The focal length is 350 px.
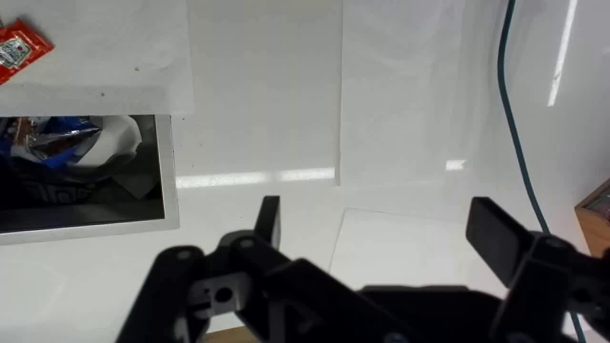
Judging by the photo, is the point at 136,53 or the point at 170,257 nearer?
the point at 170,257

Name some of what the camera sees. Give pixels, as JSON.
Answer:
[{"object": "cable", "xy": [516, 147]}]

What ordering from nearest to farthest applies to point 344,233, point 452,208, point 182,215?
point 182,215 < point 344,233 < point 452,208

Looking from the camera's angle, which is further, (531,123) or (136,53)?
(531,123)

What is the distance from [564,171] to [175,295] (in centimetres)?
74.1

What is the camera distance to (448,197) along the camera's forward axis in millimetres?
589

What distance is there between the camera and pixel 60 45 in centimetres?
38.3

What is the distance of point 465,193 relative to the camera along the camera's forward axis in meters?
0.60

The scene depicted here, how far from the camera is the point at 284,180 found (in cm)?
50.3

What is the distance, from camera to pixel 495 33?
52.1 centimetres

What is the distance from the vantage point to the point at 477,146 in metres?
0.57

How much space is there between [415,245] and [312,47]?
37.0cm

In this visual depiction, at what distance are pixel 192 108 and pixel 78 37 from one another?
138 millimetres

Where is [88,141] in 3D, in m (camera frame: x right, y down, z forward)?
(-0.346, -0.050, 0.552)

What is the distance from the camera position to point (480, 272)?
2.174 feet

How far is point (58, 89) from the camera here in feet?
1.29

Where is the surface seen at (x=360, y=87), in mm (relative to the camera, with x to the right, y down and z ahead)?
(74, -120, 491)

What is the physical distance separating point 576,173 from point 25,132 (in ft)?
3.07
